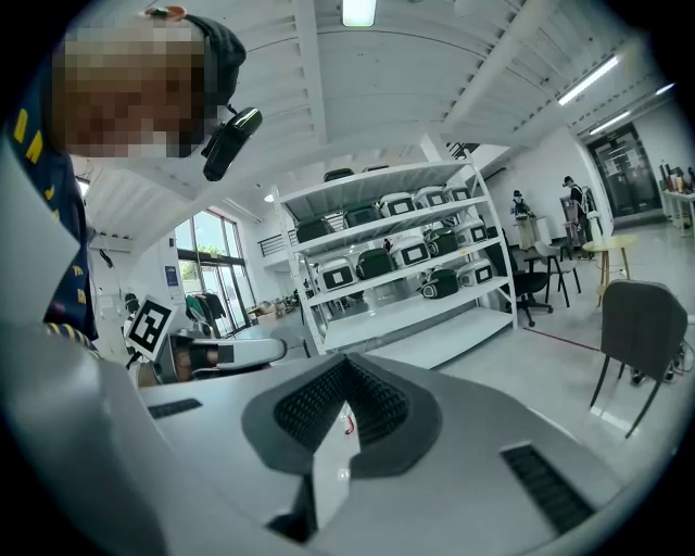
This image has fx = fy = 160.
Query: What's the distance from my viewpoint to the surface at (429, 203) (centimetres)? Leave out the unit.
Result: 136.4
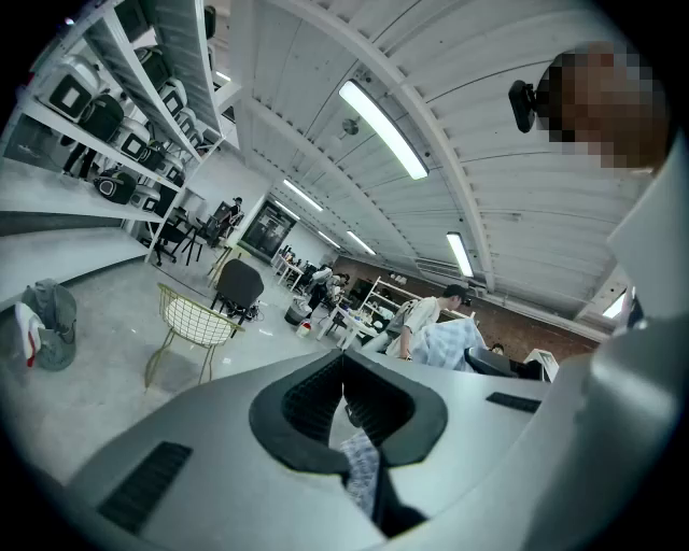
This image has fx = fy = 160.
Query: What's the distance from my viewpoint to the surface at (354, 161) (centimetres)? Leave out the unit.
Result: 243.4
